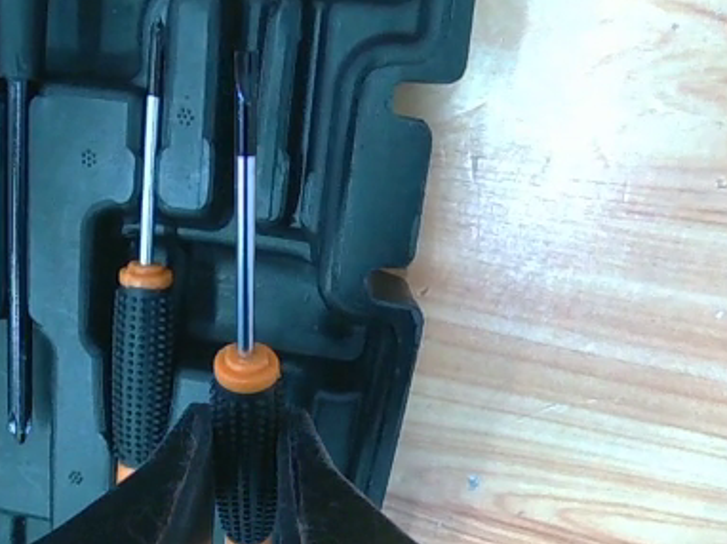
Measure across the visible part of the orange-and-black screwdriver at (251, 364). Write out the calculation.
Actual size ≈ 1.1 cm
Edges: (214, 364), (278, 364)
Size in pixels = 278 - 214 = 64 px
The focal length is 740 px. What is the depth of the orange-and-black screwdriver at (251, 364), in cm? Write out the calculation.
Distance = focal length × actual size / size in pixels = 740 × 1.1 / 64 = 12.7 cm
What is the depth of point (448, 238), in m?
0.166
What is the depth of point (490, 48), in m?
0.153
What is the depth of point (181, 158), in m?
0.145
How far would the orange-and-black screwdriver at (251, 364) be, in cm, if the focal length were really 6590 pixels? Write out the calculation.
Distance = focal length × actual size / size in pixels = 6590 × 1.1 / 64 = 113.3 cm
